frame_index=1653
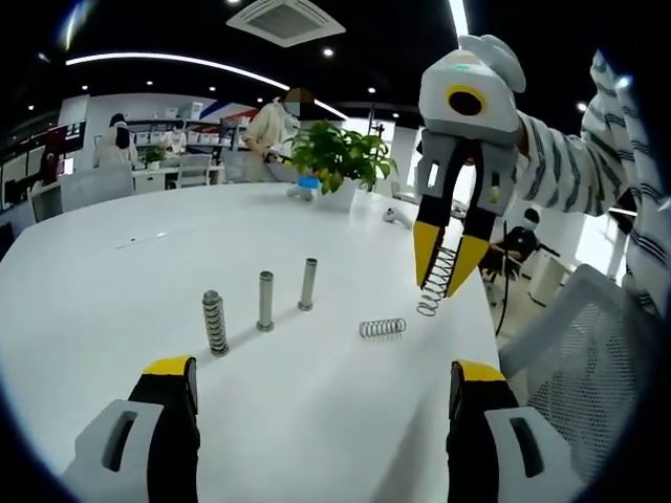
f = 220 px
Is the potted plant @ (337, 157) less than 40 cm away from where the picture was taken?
No
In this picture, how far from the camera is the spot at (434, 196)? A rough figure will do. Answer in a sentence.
Relative to the camera, the spot at (434, 196) sits at a depth of 15 cm.
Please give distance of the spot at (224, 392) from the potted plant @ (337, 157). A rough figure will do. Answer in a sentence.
The estimated distance from the potted plant @ (337, 157) to the spot at (224, 392) is 72 cm.
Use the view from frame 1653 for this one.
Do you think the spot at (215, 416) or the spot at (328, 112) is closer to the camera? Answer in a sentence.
In the depth comparison of the spot at (215, 416) and the spot at (328, 112), the closer one is the spot at (215, 416).
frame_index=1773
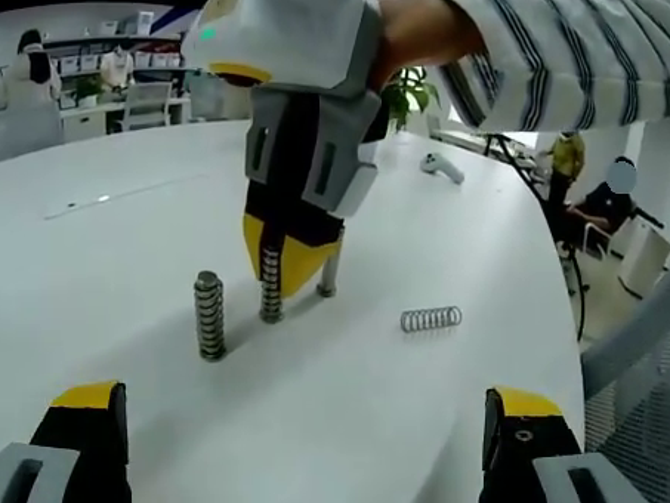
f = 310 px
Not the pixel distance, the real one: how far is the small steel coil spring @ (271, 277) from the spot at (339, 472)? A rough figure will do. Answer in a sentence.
The direct distance between the small steel coil spring @ (271, 277) and the spot at (339, 472) works out to 12 cm.
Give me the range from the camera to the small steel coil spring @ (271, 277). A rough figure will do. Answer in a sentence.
The estimated depth of the small steel coil spring @ (271, 277) from the camera is 19 cm.
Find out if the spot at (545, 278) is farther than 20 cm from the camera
Yes
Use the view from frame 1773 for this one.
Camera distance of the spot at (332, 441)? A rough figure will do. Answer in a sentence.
The spot at (332, 441) has a depth from the camera of 14 cm.
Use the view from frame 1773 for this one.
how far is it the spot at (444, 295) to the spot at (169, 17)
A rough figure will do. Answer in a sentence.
The estimated distance from the spot at (169, 17) to the spot at (444, 295) is 648 cm.
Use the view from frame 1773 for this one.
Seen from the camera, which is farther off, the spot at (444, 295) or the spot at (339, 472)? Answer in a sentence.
Checking the spot at (444, 295) against the spot at (339, 472), the farther from the camera turns out to be the spot at (444, 295).
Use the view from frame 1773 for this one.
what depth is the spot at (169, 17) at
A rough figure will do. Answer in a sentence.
Seen from the camera, the spot at (169, 17) lies at a depth of 394 cm.
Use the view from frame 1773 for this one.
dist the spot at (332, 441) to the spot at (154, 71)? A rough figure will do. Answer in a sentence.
The spot at (154, 71) lies at a distance from the spot at (332, 441) of about 591 cm.
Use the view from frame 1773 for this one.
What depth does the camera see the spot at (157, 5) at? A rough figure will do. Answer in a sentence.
The distance between the lens and the spot at (157, 5) is 367 cm.
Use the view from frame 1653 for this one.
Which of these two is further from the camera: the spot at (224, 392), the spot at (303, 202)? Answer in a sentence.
Of the spot at (224, 392) and the spot at (303, 202), the one sitting further away is the spot at (303, 202).
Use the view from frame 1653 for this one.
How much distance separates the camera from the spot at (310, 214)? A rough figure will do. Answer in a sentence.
From where the picture was taken, the spot at (310, 214) is about 68 cm away.
